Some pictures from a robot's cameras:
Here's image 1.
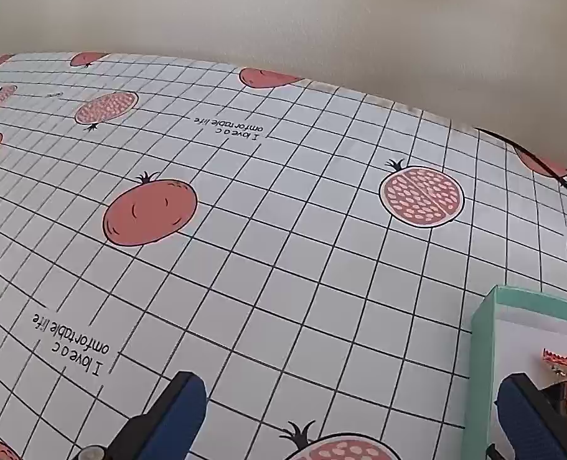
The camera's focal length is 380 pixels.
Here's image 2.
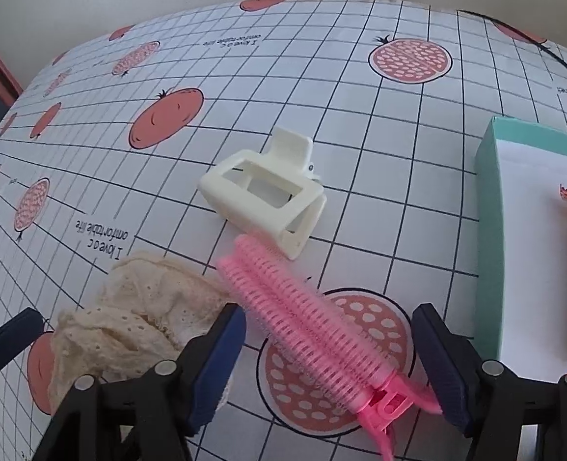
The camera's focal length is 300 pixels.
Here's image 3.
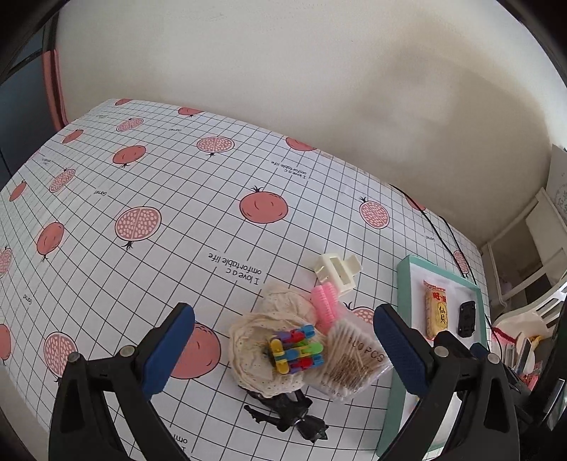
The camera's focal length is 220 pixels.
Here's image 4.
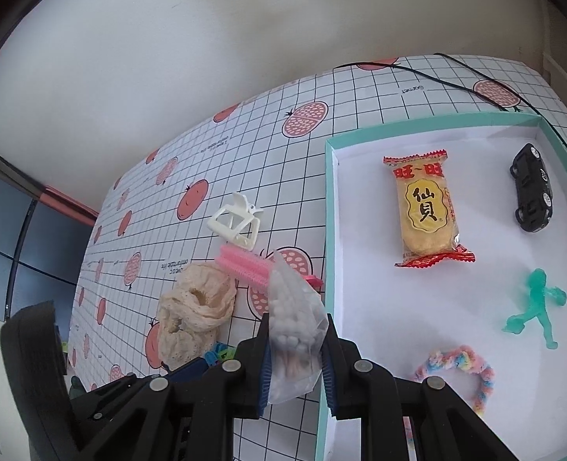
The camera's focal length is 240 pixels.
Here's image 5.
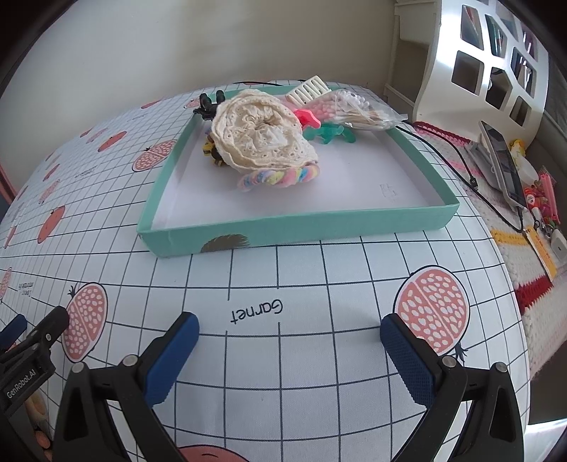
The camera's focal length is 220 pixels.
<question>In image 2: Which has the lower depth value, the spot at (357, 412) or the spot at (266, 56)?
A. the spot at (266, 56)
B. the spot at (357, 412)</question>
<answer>B</answer>
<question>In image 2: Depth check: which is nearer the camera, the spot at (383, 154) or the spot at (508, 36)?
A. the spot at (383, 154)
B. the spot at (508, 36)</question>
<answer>A</answer>
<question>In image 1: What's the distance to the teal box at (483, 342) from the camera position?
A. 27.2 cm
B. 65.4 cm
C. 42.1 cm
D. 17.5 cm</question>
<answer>D</answer>
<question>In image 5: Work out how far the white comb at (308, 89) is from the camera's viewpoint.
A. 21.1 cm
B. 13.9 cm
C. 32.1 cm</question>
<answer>A</answer>
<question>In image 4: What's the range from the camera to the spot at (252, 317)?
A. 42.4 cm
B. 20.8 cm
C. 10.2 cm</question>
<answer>B</answer>
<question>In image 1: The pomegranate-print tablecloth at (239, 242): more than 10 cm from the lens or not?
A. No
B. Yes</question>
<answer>B</answer>
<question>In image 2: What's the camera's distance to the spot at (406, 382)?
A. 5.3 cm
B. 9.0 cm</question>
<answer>B</answer>
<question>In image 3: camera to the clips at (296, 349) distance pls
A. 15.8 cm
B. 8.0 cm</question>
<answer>A</answer>
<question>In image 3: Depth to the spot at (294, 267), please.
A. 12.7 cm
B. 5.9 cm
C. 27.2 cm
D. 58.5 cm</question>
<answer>C</answer>
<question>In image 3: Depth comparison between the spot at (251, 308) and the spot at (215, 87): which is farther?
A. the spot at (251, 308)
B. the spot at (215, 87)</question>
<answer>B</answer>
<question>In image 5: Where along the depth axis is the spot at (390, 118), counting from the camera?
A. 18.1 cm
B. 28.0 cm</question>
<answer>A</answer>
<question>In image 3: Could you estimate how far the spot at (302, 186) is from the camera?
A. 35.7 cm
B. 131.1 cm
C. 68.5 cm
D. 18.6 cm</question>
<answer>A</answer>
